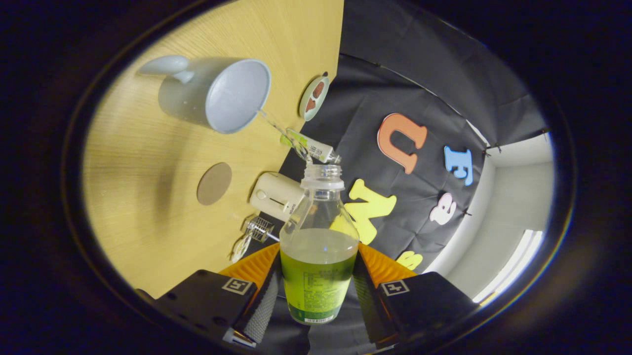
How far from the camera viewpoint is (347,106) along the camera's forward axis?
27.78 inches

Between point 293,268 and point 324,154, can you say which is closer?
point 293,268

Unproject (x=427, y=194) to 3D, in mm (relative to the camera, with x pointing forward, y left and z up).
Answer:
(817, -662, -98)

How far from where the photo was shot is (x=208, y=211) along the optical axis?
1.038 ft

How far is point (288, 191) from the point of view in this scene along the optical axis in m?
0.49

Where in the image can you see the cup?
(217, 93)

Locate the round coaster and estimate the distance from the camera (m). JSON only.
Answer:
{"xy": [214, 183], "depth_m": 0.302}

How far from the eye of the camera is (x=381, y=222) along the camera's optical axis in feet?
2.75

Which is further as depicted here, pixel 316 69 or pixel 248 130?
pixel 316 69

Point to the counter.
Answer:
[148,197]

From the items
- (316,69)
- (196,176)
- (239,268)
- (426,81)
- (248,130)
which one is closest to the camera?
(239,268)

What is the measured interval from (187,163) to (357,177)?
2.344ft

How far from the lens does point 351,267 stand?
0.344 ft

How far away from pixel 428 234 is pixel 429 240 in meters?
0.08

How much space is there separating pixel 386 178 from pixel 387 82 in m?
0.64

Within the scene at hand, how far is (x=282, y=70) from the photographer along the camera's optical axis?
29.3 cm

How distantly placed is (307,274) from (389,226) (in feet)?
2.93

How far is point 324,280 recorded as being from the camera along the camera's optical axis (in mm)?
93

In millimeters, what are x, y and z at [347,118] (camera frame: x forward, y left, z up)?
(720, -134, 351)

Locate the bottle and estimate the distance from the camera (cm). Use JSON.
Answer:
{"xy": [319, 246], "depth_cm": 9.8}

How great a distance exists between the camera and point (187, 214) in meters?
0.23
